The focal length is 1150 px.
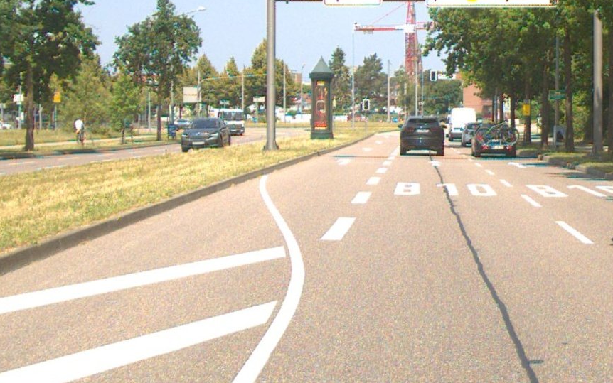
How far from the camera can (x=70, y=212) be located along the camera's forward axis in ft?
53.4

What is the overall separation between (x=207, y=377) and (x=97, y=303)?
2904 mm

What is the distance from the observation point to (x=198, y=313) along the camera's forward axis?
914 cm

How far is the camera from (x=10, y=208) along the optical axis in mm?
17069

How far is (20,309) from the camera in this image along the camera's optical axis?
946 cm

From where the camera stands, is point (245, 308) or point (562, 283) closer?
point (245, 308)

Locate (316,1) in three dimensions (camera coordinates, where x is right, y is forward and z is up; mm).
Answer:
(372, 43226, 6819)

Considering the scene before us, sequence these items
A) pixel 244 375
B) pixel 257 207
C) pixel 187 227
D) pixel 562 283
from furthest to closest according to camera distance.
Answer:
pixel 257 207 > pixel 187 227 > pixel 562 283 > pixel 244 375

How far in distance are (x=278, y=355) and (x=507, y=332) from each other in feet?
5.67

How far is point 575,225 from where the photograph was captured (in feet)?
53.7

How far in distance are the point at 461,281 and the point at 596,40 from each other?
3358 centimetres

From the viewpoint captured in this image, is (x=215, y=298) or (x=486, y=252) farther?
(x=486, y=252)

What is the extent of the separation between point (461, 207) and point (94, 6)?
148 ft

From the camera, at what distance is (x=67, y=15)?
5959 centimetres

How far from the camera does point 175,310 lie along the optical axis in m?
9.40

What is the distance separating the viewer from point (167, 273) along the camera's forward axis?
1146 centimetres

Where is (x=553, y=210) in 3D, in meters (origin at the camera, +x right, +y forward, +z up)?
(4.14, 19.03, -0.32)

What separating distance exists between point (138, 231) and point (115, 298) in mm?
5608

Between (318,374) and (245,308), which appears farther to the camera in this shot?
(245,308)

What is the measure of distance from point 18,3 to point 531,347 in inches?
1811

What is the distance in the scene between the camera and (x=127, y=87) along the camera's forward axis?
7945cm

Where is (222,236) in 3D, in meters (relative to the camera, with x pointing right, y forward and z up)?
(-1.03, 14.79, -0.54)

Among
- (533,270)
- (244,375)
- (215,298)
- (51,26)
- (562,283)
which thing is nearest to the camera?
(244,375)
